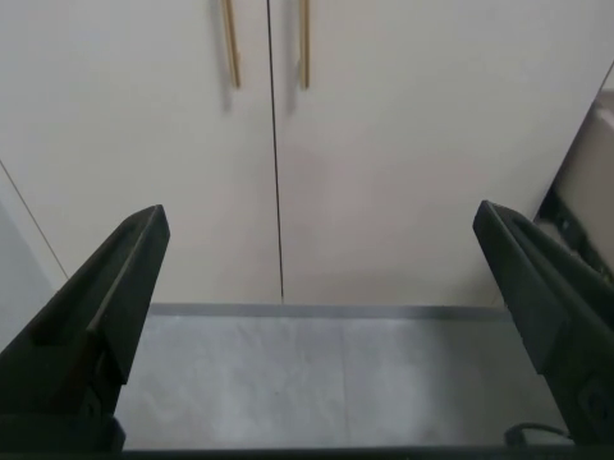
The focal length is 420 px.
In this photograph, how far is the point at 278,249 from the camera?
72.9 centimetres

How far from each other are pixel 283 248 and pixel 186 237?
17.0cm

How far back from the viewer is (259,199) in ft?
2.132

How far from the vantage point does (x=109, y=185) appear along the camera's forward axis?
0.628 m

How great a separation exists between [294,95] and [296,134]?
0.190 ft

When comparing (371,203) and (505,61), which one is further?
(371,203)

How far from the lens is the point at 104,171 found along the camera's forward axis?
1.998ft

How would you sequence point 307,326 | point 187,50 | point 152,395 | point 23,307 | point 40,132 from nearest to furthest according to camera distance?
1. point 187,50
2. point 40,132
3. point 23,307
4. point 152,395
5. point 307,326

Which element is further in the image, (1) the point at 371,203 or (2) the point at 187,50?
(1) the point at 371,203

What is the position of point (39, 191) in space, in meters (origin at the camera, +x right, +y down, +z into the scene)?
(-0.428, -0.062, 0.636)

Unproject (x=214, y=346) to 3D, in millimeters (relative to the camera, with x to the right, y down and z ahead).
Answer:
(-204, 257, 892)

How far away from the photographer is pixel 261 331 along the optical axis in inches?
36.08

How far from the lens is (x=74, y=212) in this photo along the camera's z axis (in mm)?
667

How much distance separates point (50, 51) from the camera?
48.6 cm

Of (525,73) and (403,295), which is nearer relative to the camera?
(525,73)

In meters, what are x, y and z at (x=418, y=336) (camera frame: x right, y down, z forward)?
(0.246, 0.236, 0.913)

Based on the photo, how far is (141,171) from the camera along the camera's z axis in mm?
611

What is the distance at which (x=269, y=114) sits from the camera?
1.796 feet

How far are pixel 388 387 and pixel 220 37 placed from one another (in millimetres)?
706

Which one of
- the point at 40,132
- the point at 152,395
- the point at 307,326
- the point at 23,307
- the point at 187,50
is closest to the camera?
the point at 187,50

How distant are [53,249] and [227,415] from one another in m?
0.455

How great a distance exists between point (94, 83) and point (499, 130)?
21.31 inches

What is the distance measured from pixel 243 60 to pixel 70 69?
0.219m
